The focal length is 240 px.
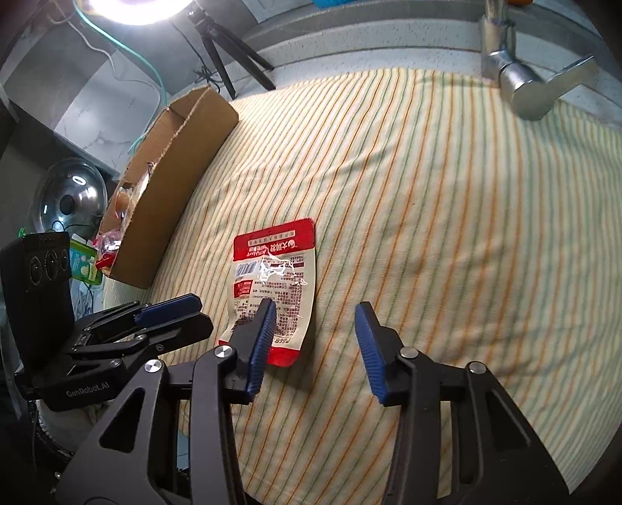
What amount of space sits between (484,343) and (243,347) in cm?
12.2

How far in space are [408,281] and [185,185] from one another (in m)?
0.252

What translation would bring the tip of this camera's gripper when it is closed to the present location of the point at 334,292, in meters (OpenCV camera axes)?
(0.012, -0.007, 0.018)

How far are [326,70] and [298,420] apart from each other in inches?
16.77

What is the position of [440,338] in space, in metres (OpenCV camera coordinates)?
(0.070, 0.051, 0.111)

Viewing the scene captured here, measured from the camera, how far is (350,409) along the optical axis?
0.117m

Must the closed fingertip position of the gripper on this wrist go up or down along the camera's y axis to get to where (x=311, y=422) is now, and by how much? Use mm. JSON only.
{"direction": "down", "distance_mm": 77}

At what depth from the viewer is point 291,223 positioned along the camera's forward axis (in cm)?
17.5

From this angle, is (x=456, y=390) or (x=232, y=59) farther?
(x=232, y=59)

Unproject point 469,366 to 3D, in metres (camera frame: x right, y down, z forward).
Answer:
(0.056, 0.043, 0.064)

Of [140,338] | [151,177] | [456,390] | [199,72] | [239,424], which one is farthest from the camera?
[199,72]

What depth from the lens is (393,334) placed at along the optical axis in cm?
9.1

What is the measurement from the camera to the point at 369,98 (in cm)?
19.3

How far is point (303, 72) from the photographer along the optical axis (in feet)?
1.071

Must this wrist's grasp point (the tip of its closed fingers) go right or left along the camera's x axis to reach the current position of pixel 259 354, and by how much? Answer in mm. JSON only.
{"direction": "left", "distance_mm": 21}

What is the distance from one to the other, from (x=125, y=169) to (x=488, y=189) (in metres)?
0.780

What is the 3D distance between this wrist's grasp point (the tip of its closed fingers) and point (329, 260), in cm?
3.8

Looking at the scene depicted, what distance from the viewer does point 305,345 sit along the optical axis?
143mm

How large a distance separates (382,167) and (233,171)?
0.507ft

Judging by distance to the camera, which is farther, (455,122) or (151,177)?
(151,177)

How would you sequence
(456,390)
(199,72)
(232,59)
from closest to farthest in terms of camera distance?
(456,390) < (199,72) < (232,59)

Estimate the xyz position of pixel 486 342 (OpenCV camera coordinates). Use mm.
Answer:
(95, 53, 98)

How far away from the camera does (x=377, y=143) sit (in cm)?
16.8

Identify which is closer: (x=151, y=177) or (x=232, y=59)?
(x=151, y=177)

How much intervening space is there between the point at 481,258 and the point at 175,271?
272 millimetres

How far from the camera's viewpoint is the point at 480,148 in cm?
12.9

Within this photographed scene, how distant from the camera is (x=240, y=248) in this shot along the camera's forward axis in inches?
7.58
